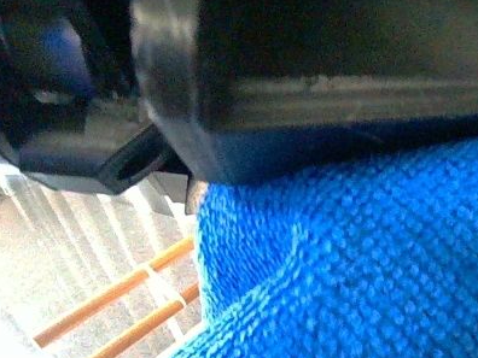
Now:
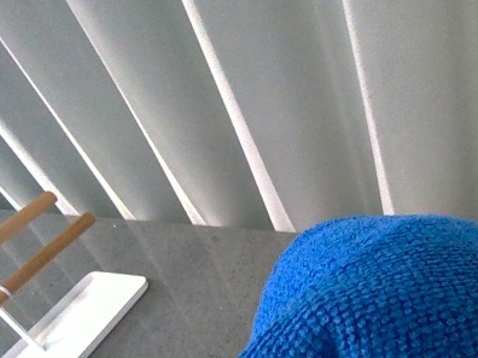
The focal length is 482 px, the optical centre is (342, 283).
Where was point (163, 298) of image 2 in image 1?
hidden
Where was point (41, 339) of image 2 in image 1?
hidden
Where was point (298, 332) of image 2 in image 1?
moved
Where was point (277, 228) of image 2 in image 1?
hidden
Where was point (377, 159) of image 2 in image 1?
out of view
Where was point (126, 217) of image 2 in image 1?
hidden
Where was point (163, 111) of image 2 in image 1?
hidden
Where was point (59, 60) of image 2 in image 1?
hidden
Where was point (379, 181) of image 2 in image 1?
out of view
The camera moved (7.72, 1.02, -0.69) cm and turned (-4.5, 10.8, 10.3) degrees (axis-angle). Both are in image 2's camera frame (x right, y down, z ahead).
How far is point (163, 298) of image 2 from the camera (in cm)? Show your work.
Match in image 1: hidden, so can't triangulate
Depth ≈ 58.3 cm
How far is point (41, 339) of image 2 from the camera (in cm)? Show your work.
Match in image 1: hidden, so can't triangulate
Depth ≈ 57.4 cm
